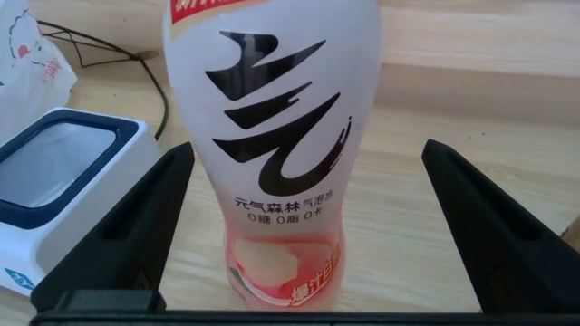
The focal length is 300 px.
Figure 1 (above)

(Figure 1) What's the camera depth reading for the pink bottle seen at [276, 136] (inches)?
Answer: approx. 3.0 inches
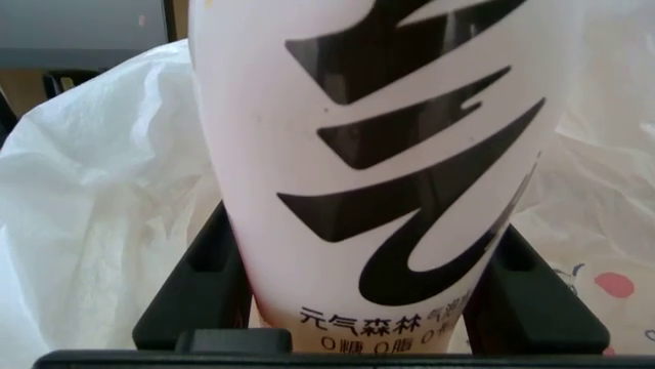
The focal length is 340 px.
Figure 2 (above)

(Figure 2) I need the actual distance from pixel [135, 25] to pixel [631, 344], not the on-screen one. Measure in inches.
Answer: approx. 15.1 inches
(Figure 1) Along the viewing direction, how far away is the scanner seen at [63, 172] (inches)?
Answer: approx. 7.3 inches
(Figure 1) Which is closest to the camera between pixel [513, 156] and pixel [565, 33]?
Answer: pixel [513, 156]
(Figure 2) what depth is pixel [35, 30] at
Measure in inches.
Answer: approx. 10.7 inches
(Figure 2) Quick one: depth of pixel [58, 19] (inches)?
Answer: approx. 10.5 inches
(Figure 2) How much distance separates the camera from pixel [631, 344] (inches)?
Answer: approx. 6.5 inches
